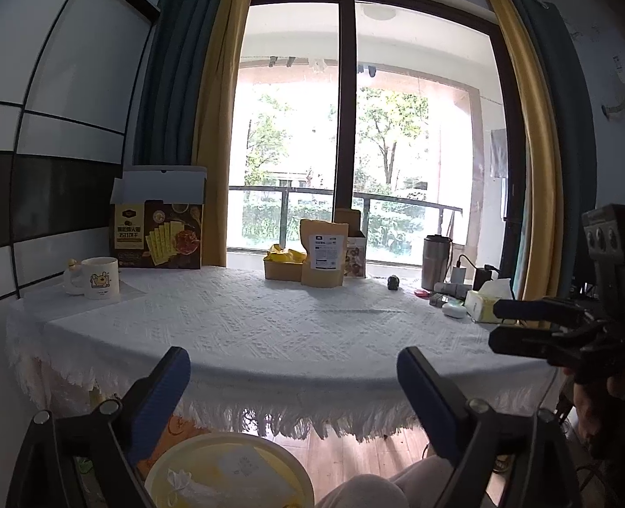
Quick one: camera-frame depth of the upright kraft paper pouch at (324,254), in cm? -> 76 cm
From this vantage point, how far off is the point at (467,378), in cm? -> 33 cm
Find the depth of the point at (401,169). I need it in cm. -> 248 cm
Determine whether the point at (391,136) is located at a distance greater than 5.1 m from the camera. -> no
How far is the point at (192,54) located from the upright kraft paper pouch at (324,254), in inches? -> 36 in
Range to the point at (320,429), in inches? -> 13 in
